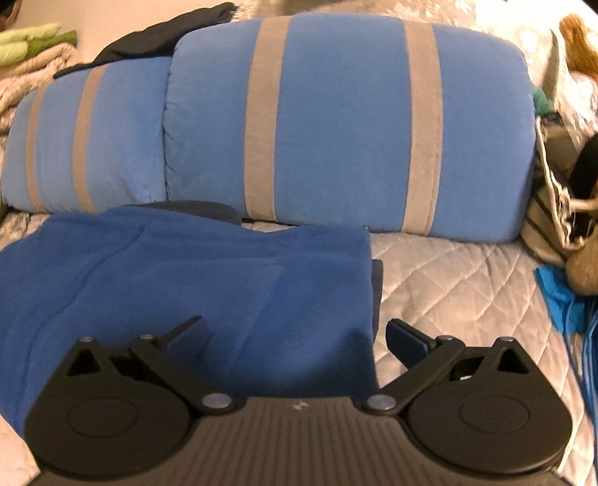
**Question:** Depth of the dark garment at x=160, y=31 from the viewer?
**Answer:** Depth: 38.2 cm.

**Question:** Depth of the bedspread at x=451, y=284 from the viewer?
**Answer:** Depth: 27.8 cm.

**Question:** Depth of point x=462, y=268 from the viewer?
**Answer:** Depth: 30.4 cm.

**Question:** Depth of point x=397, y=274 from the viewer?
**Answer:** Depth: 29.2 cm.

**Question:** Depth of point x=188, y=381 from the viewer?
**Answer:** Depth: 6.3 cm.

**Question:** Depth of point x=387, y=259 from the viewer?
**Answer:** Depth: 31.1 cm.

